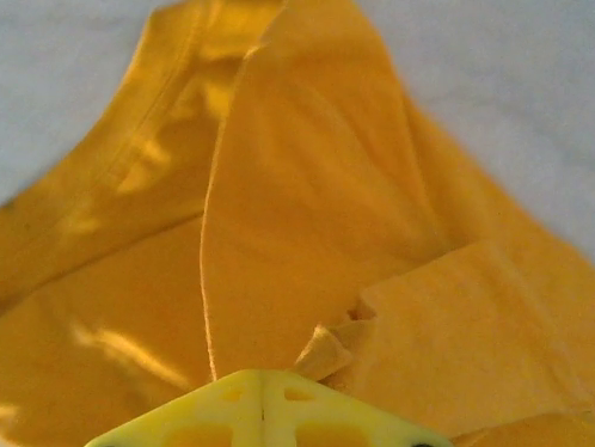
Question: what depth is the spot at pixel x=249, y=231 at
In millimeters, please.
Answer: 217 mm

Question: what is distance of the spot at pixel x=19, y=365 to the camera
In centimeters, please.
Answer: 20.0 cm

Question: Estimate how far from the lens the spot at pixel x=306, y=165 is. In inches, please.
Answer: 8.9 in

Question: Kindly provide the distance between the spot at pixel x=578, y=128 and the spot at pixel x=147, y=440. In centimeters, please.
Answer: 28.3 cm

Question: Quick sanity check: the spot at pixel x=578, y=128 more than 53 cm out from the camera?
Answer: no

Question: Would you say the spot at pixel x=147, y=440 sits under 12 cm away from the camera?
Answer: yes

